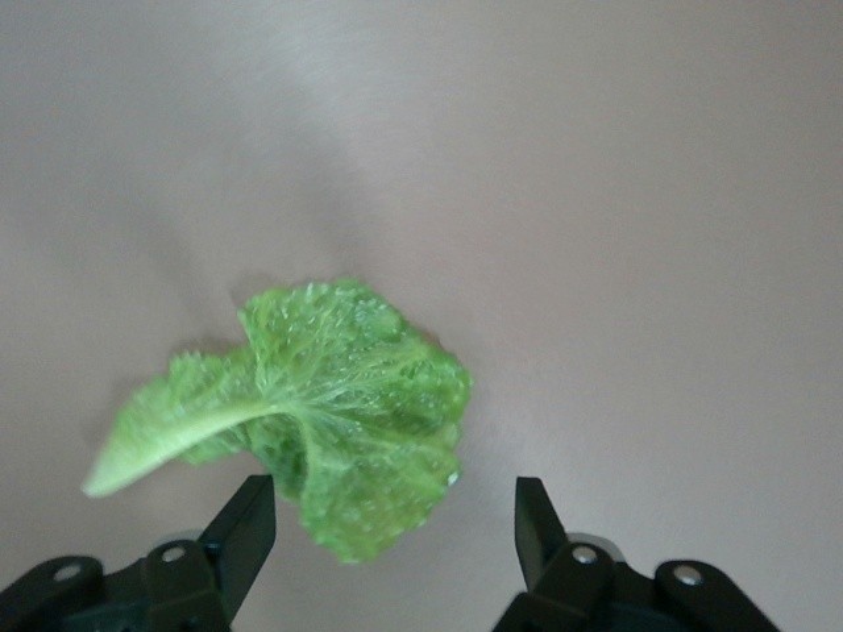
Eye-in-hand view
### In a straight line, how far is the lettuce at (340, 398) from the fingertips? A rough figure will do. Write numbers in words.
three inches

